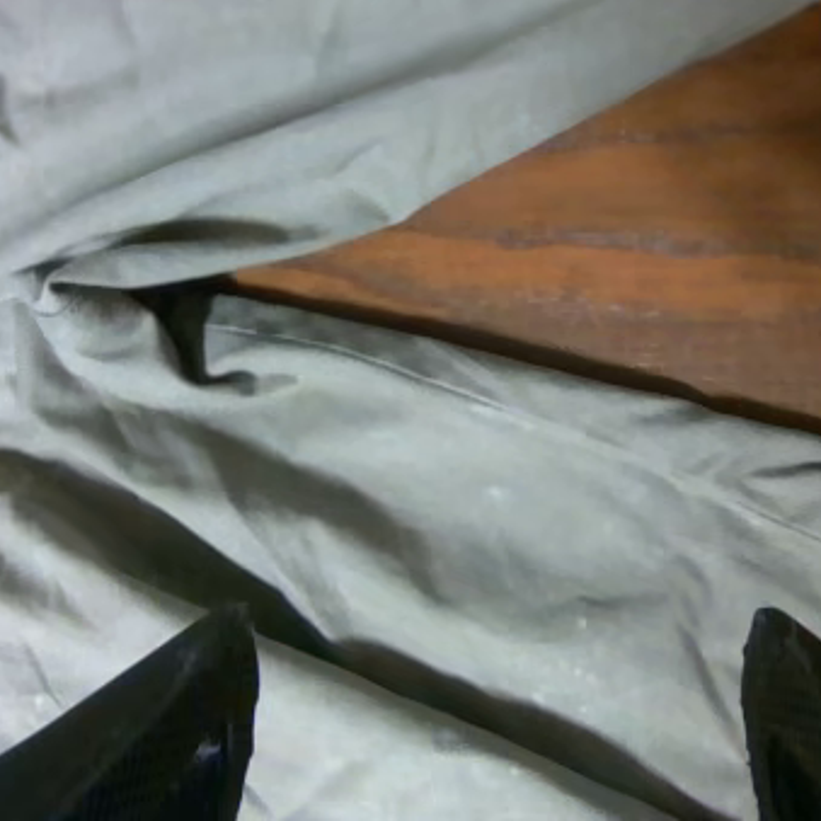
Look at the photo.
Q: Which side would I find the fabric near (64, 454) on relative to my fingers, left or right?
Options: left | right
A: left
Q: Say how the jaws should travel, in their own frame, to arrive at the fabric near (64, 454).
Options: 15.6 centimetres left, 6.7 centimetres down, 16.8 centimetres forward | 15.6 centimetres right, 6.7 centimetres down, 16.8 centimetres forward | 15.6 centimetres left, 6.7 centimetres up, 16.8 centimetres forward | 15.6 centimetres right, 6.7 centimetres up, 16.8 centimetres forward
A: 15.6 centimetres left, 6.7 centimetres down, 16.8 centimetres forward
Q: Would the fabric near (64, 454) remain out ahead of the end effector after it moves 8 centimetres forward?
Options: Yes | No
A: Yes
